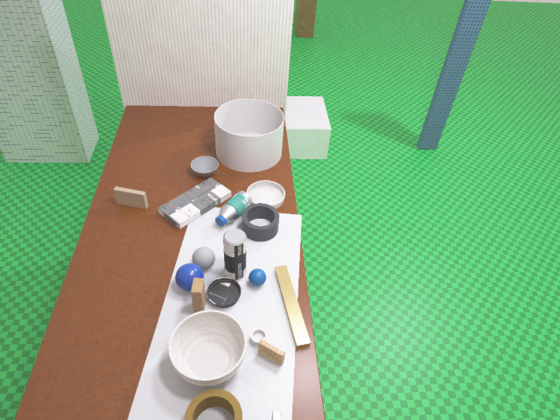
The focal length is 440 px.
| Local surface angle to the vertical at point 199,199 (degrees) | 90 deg |
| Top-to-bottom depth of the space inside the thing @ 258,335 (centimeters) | 1.4 centimeters |
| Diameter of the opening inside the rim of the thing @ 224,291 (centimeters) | 7.7 centimeters |
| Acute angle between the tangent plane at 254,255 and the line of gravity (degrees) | 90 deg |
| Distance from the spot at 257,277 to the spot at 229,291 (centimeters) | 7.6 centimeters |
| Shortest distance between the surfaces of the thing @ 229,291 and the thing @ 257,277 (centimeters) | 2.5 centimeters |
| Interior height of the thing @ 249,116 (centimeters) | 13.0 centimeters |
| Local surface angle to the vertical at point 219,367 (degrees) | 90 deg |
